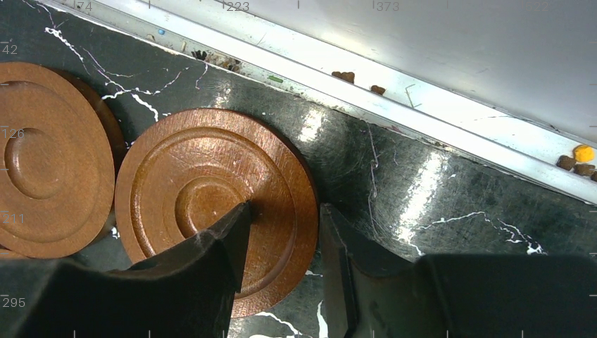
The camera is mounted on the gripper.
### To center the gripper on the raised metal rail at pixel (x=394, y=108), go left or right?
right

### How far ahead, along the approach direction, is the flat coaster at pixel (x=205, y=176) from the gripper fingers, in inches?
0.5 inches

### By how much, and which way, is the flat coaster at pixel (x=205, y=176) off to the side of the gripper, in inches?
left 1.5 inches

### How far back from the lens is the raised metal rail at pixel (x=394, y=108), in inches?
6.0 inches

